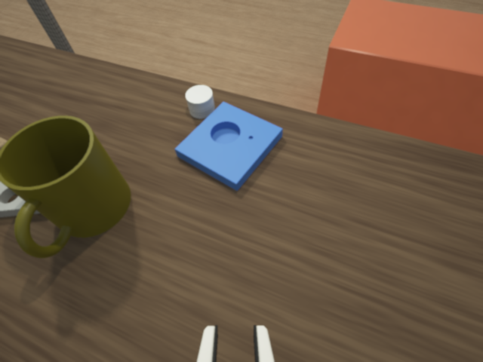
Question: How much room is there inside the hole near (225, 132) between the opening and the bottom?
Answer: 1.1 cm

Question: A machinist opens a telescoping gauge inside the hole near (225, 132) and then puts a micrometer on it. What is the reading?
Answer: 3.5 cm

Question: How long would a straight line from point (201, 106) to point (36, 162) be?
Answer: 18.2 cm

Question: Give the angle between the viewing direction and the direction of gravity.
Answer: 34 degrees

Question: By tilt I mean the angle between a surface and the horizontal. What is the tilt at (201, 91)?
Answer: 0 degrees

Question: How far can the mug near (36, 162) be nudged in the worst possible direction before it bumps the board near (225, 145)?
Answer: 6.3 cm

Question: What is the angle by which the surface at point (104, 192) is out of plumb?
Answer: 0 degrees

